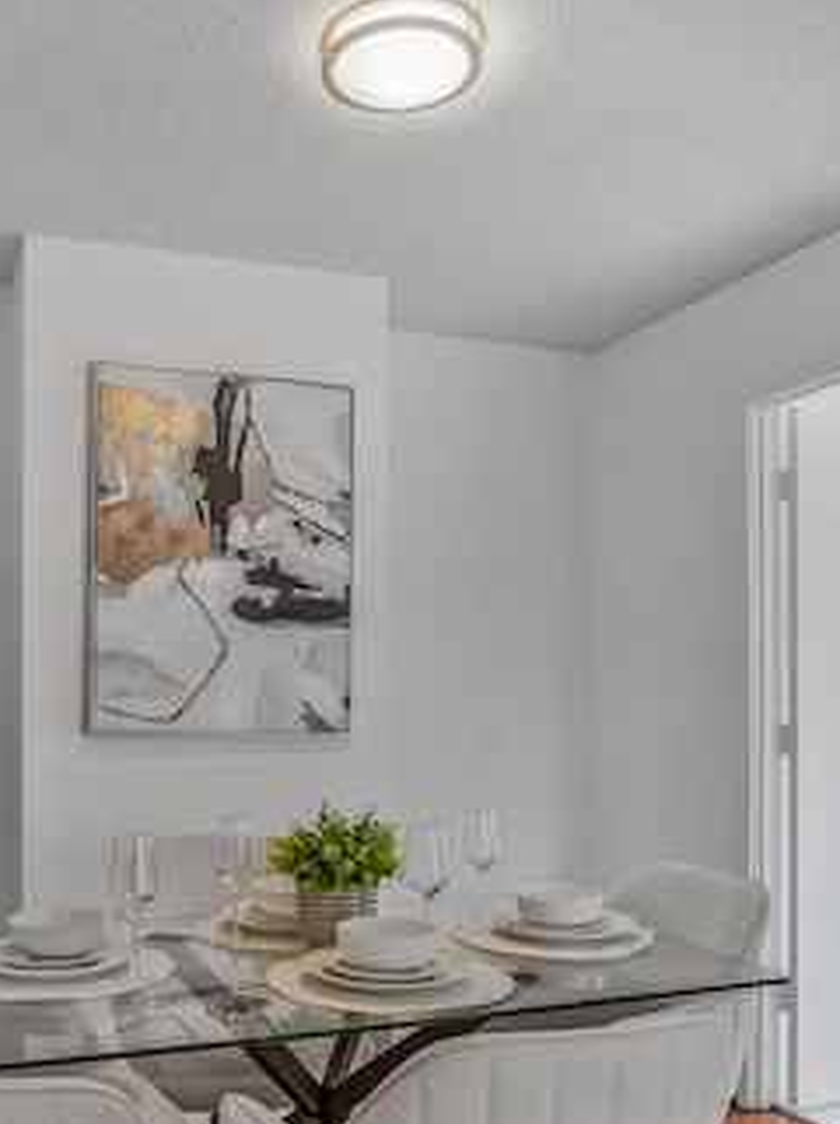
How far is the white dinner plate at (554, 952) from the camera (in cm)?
213.7
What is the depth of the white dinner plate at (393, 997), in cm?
180.6
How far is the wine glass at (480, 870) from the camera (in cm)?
220.5
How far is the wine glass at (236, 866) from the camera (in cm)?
217.0
